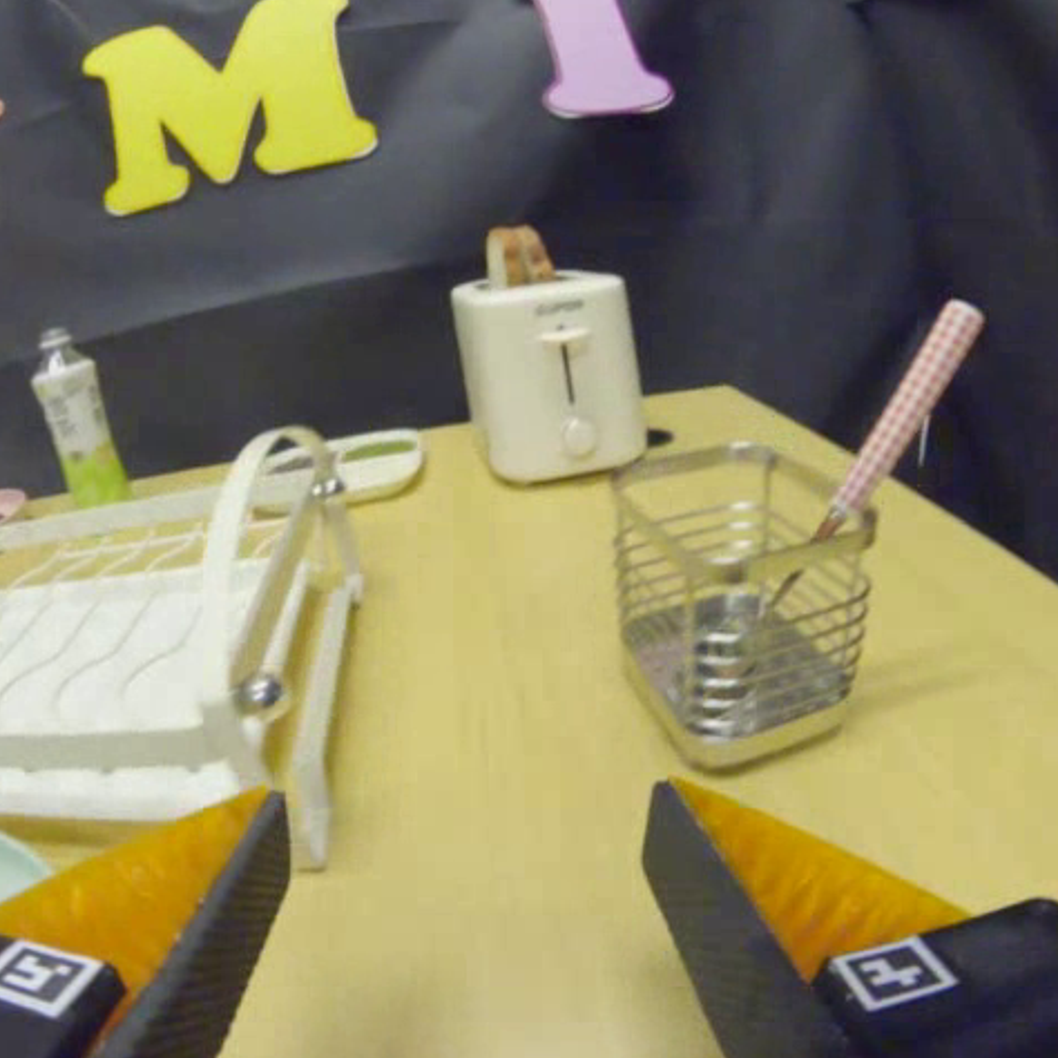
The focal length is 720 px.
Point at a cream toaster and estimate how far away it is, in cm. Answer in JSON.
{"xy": [552, 367], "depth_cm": 50.7}
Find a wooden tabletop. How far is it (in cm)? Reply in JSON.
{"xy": [476, 775], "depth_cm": 26.7}
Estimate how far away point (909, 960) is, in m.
0.06
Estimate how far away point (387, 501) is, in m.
0.57
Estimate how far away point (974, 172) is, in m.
0.59
